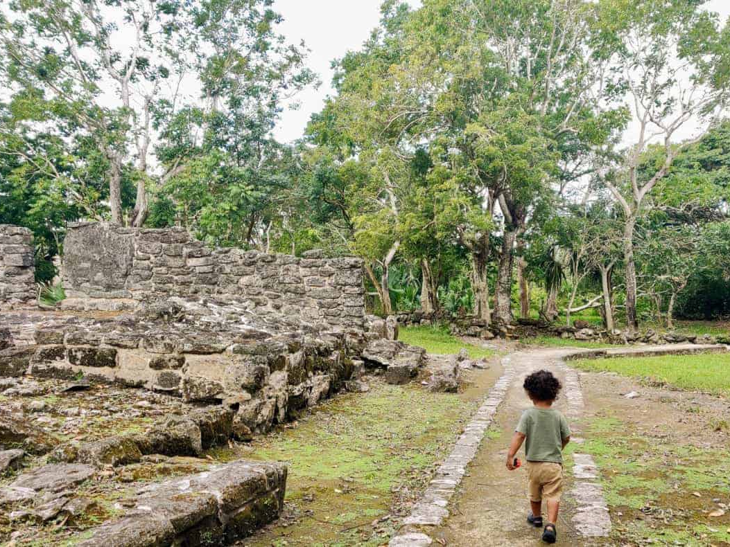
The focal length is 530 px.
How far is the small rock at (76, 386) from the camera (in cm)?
500.6
